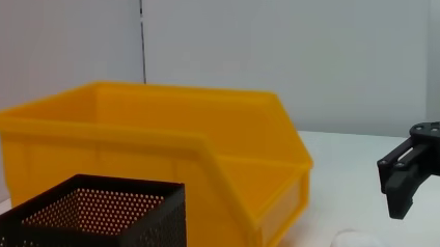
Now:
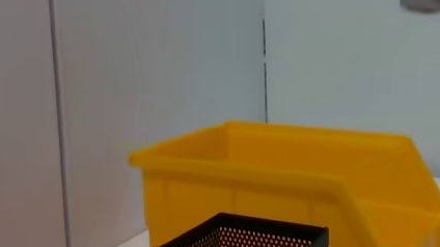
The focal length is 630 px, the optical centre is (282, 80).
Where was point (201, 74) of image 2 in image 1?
[71, 33]
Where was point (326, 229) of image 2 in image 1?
[182, 185]
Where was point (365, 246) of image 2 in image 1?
[226, 199]
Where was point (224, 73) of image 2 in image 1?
[97, 31]
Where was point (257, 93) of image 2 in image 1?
[134, 52]
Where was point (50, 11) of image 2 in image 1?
out of view
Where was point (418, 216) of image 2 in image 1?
[283, 168]
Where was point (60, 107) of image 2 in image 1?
out of view
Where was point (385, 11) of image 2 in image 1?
out of view
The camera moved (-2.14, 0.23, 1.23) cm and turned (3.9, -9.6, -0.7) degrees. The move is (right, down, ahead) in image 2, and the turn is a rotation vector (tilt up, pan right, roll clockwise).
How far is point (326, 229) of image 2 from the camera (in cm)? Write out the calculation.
Match in image 1: (182, 185)
Lens distortion: small
Without the rotation = (182, 185) rotated by (-3.9, 9.6, 0.7) degrees = (286, 228)
Disparity in x = 286 − 326 = -40 px
Pixels from centre = 286 − 282 = 4 px
Depth = (focal length × move right − pixels from centre × move ahead) ÷ disparity = (630 × (-2.14) − 4 × 1.23) ÷ (-40) = (-1348.2 − 4.92) ÷ (-40) = -1353.12 ÷ (-40) = 33.8 cm
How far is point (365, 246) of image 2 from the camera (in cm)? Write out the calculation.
Match in image 1: (226, 199)
Lens distortion: small
Without the rotation = (226, 199) rotated by (-3.9, 9.6, 0.7) degrees = (330, 244)
Disparity in x = 330 − 365 = -35 px
Pixels from centre = 330 − 282 = 48 px
Depth = (focal length × move right − pixels from centre × move ahead) ÷ disparity = (630 × (-2.14) − 48 × 1.23) ÷ (-35) = (-1348.2 − 59.04) ÷ (-35) = -1407.24 ÷ (-35) = 40.2 cm
